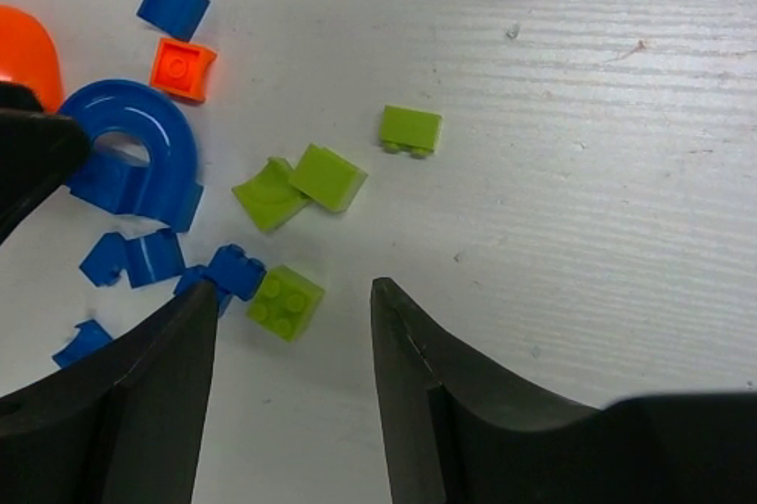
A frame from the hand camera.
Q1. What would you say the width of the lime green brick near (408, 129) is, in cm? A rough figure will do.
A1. Around 1 centimeter

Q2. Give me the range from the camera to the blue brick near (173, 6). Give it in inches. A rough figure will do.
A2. Around 7 inches

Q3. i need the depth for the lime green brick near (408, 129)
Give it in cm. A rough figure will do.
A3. Around 17 centimeters

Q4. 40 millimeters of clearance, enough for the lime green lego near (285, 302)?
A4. Yes

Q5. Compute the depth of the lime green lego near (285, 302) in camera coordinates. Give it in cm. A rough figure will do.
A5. Around 18 centimeters

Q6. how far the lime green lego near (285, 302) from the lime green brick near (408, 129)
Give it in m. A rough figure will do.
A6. Around 0.06 meters

